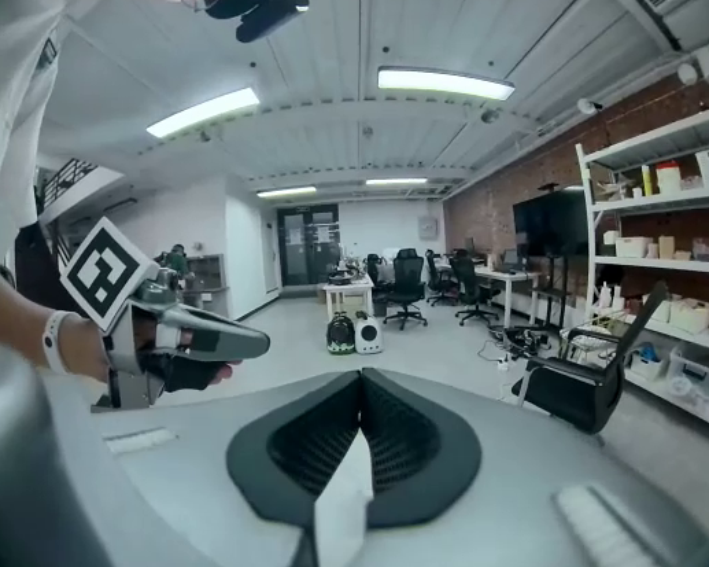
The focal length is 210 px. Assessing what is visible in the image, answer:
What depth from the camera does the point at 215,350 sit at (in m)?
0.174

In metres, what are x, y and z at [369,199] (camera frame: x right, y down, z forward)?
(0.373, -2.104, 4.945)

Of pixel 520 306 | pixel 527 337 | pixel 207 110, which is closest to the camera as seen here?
pixel 207 110

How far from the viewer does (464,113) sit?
1.886m

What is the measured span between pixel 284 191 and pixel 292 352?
9.803 feet

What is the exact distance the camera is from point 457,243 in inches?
192.82

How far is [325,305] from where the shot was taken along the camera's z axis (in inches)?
189.32

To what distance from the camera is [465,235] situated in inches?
176.35

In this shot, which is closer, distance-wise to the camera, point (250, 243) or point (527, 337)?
point (527, 337)

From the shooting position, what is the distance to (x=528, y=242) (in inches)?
82.99

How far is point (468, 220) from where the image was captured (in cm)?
427.2

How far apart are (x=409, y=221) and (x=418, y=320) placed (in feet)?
9.346

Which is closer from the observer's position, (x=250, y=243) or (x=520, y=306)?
(x=520, y=306)

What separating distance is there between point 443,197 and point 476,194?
1.164 m

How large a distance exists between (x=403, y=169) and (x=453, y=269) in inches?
95.17

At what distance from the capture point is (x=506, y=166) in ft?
8.966

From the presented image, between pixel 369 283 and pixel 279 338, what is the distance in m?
1.613

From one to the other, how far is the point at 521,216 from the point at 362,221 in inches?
138.49

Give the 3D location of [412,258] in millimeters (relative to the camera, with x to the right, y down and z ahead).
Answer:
(971, -413, 3395)

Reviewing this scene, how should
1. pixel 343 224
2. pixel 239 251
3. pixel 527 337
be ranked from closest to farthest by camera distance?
pixel 527 337 < pixel 239 251 < pixel 343 224

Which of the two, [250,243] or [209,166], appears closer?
[209,166]

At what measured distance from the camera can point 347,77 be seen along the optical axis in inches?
60.48

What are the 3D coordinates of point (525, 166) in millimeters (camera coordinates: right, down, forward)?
(2608, -1742, 2305)
